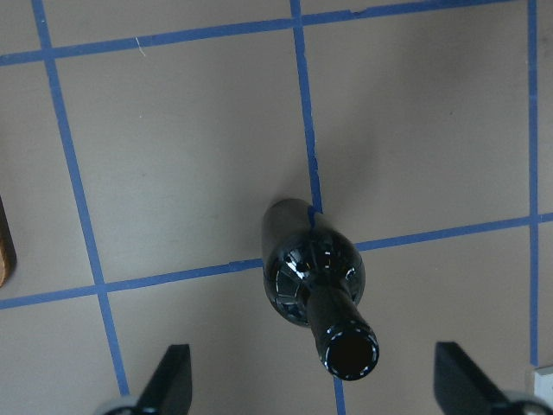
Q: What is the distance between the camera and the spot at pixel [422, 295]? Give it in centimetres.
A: Somewhere near 45.8 centimetres.
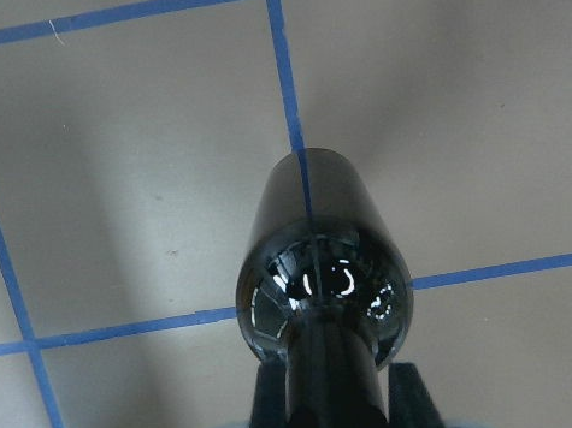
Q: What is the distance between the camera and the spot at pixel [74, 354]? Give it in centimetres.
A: Somewhere near 46.6 centimetres.
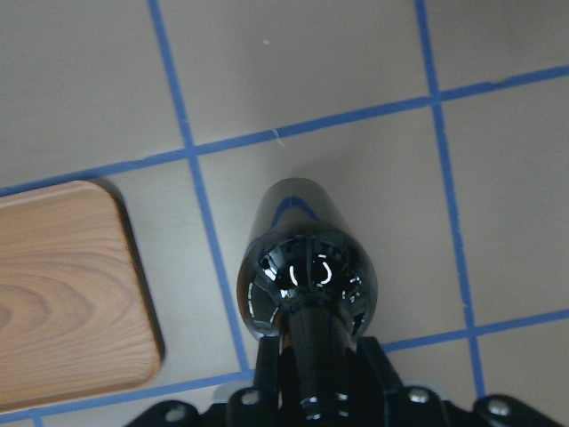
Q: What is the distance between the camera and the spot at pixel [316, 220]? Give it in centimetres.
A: Somewhere near 22.4 centimetres.
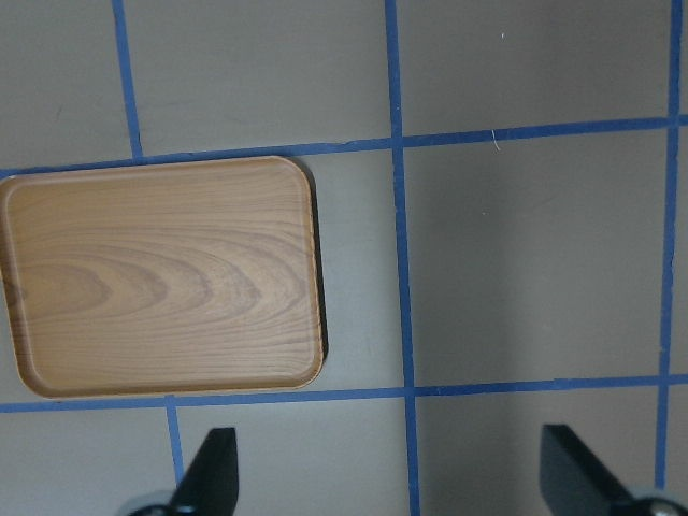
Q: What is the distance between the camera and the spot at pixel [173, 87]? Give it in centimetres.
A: Somewhere near 45.5 centimetres.
